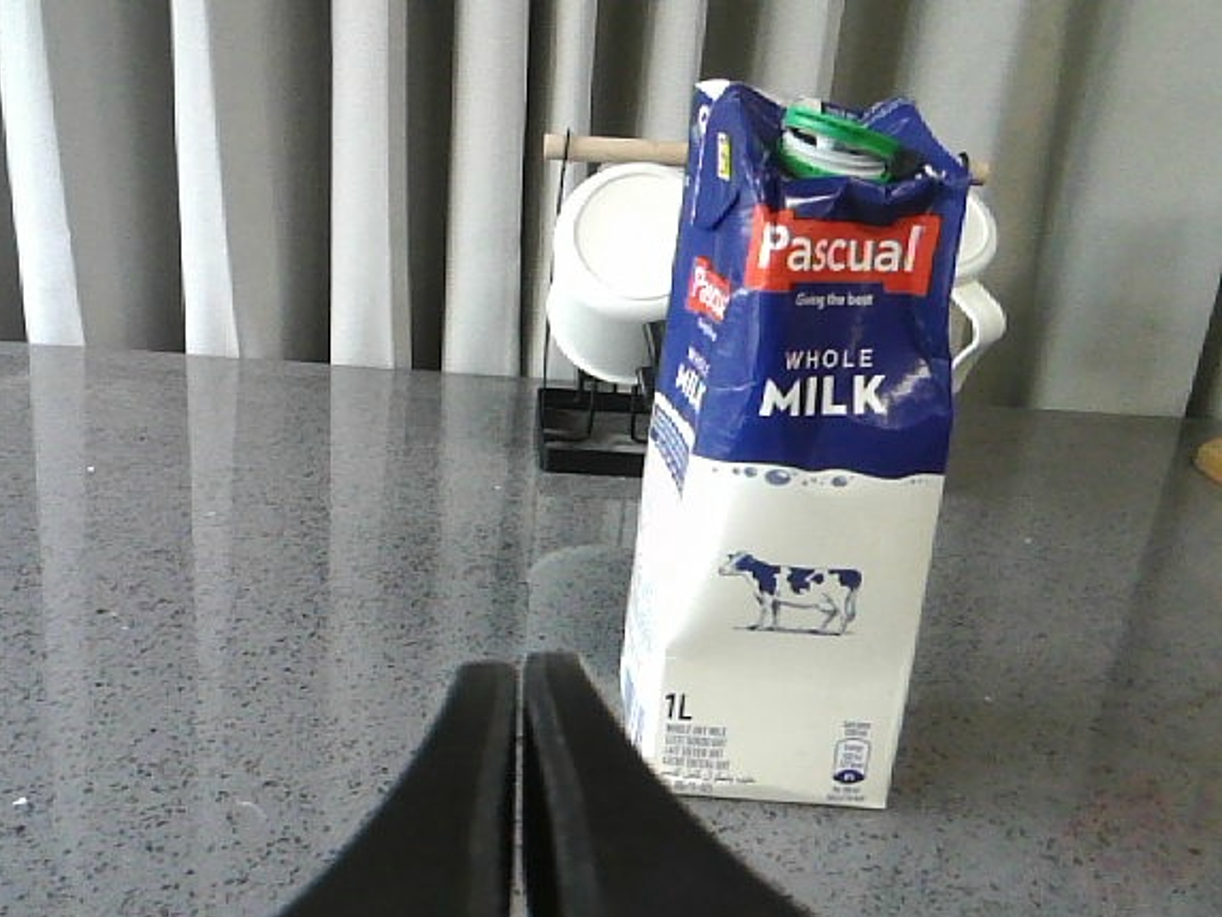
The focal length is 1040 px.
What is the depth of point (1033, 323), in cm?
79.5
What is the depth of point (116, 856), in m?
0.28
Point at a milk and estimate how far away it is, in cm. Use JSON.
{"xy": [798, 448], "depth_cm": 26.7}
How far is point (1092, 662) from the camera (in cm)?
41.6
